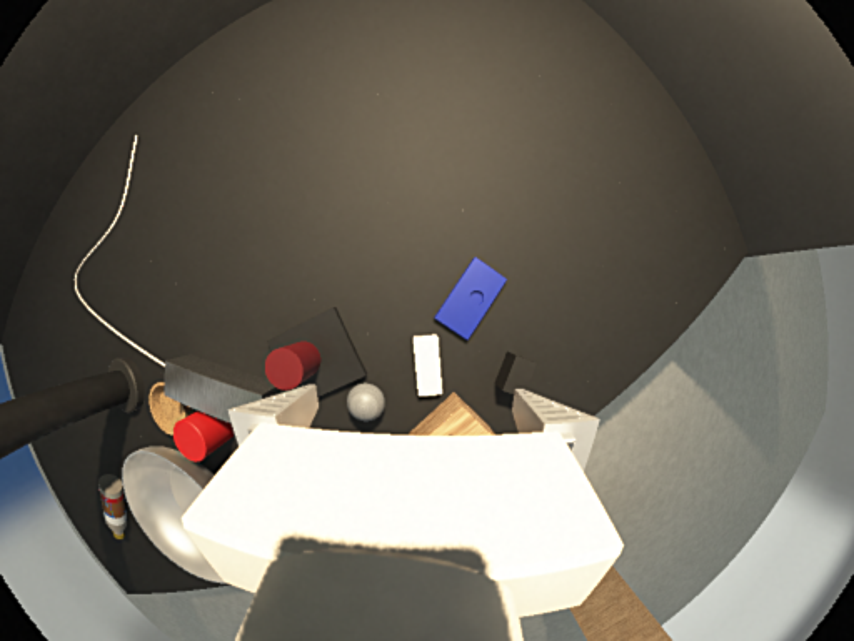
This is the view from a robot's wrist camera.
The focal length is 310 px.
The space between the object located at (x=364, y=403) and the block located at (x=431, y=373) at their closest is 0.039 metres.
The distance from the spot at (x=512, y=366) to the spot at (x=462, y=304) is 0.089 metres.
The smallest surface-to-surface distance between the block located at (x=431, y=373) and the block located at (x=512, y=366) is 0.065 metres.
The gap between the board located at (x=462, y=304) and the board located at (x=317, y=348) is 0.098 metres.
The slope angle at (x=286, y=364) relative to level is 0 deg.
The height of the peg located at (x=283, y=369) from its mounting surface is 0.062 metres.
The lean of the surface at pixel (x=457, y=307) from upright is 90 deg.
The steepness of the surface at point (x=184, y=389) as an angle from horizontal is 0 deg.
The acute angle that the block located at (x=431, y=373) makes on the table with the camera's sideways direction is 85 deg.
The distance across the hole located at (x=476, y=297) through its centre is 0.017 metres.
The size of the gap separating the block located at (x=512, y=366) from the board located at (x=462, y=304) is 0.050 metres.
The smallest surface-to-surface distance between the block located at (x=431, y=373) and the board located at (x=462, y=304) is 0.015 metres.
